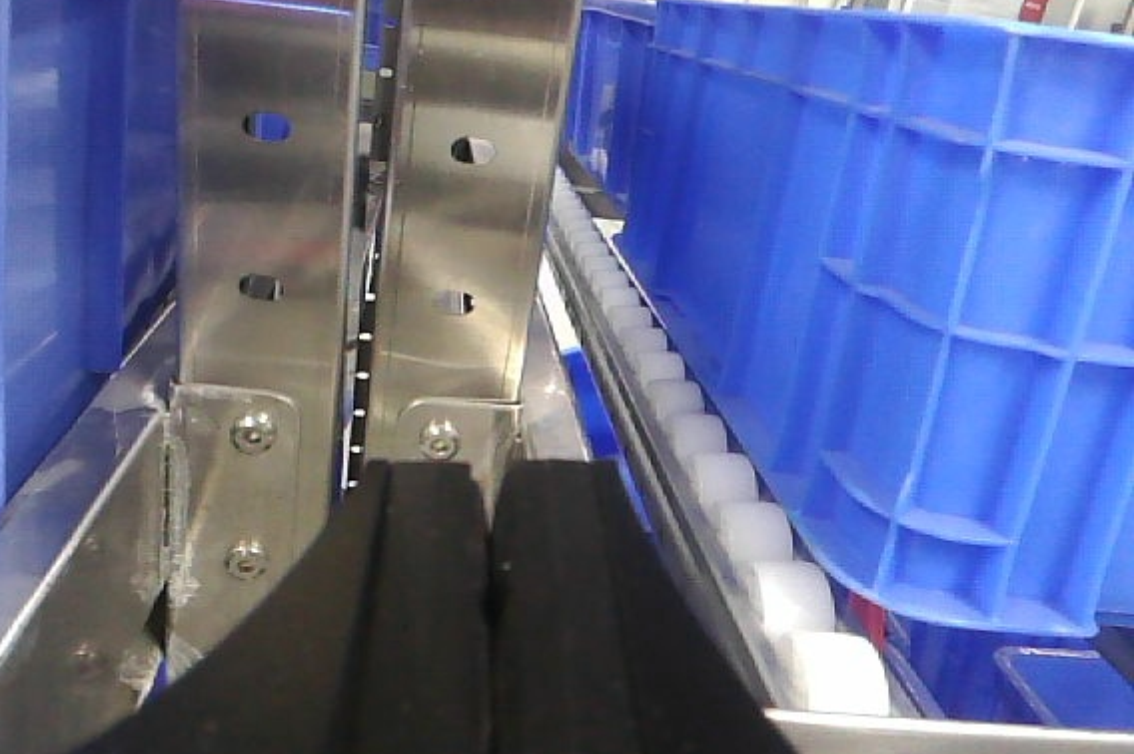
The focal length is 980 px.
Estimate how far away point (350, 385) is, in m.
0.308
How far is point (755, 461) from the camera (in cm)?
35.6
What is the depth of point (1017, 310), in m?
0.254
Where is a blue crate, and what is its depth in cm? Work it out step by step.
Location: (895, 270)
Endpoints: (863, 594), (892, 14)
Apparent size = √((892 − 863)² + (594 − 14)²) = 581 px
Actual size ≈ 16.7 cm
Distance from the camera = focal length × actual size / apparent size = 980 × 16.7 / 581 = 28.2 cm
